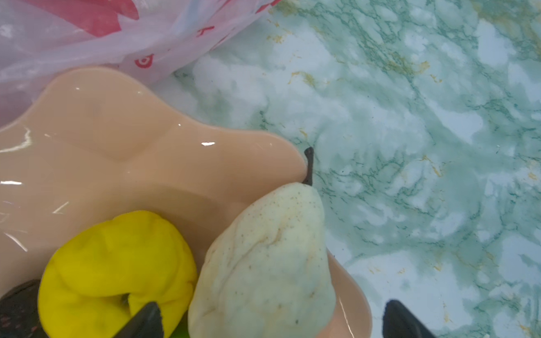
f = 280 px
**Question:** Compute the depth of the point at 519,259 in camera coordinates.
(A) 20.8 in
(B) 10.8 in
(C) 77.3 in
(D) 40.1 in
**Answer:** B

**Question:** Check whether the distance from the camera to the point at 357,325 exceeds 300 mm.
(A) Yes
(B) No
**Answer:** B

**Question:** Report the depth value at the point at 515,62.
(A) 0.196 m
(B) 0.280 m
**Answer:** B

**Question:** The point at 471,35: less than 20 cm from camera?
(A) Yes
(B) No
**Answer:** B

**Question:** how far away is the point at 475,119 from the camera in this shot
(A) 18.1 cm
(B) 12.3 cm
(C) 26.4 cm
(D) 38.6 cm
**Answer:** C

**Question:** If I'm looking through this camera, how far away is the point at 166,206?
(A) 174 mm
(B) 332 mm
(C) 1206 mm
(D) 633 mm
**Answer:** A

